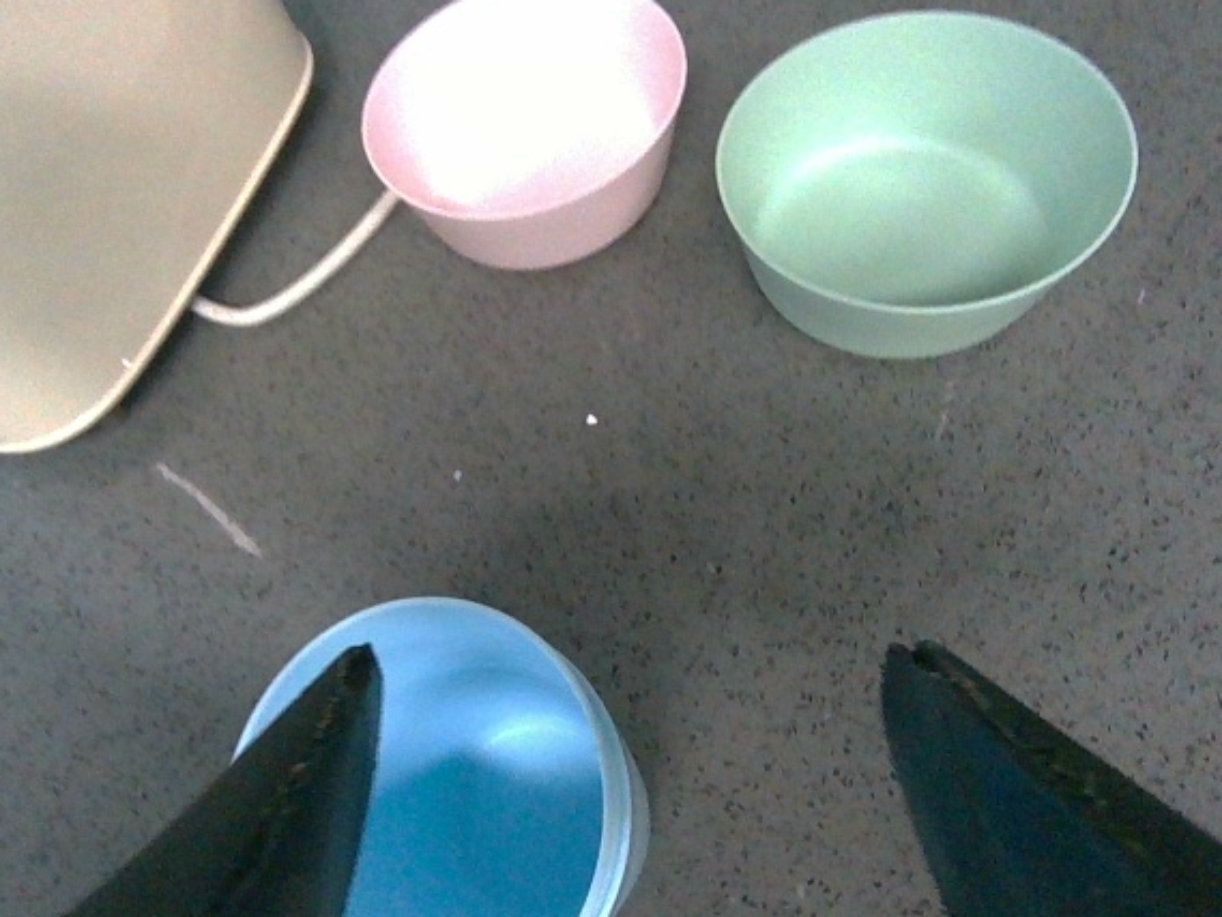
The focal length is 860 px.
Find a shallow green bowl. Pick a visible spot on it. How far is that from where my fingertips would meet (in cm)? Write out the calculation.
Where the fingertips would meet: at (602, 664), depth ~ 10.0 cm
Shallow green bowl: at (922, 181), depth ~ 28.9 cm
Forward = object depth - fingertip depth = 28.9 - 10.0 = 18.9 cm
Right of the fingertips ~ 12.4 cm
Down from the fingertips ~ -12.1 cm
Straight-line distance = sqrt(forward**2 + right**2 + down**2) = sqrt(18.9**2 + 12.4**2 + (-12.1)**2) = 25.6 cm
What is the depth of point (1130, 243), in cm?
27.0
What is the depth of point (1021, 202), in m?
0.274
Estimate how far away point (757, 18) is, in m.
0.337
